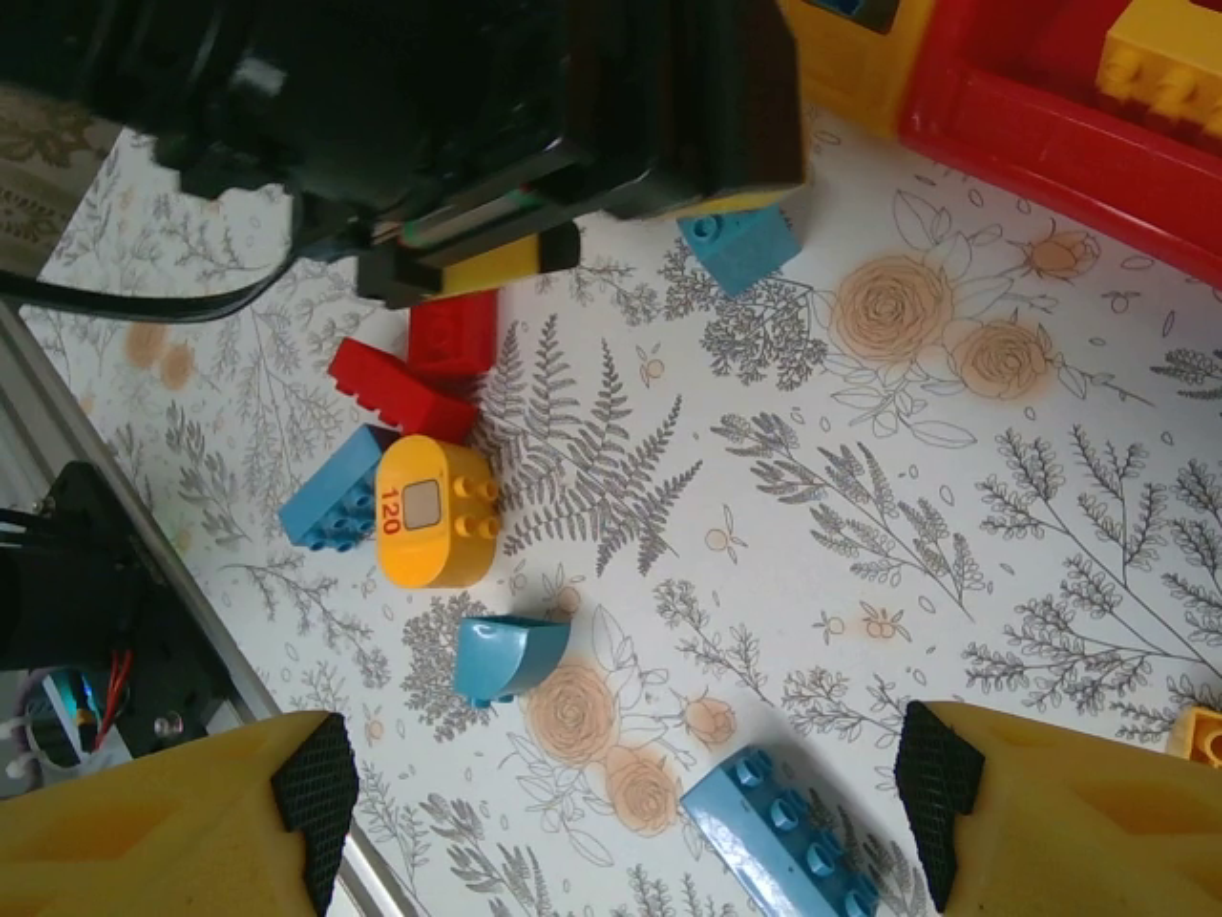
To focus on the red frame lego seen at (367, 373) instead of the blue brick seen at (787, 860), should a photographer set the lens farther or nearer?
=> Farther.
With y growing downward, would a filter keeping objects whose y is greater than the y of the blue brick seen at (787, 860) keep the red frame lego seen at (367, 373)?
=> No.
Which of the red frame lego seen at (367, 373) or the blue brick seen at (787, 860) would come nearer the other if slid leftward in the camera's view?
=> The blue brick.
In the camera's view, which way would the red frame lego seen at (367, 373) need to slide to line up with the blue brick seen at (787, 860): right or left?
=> Right.
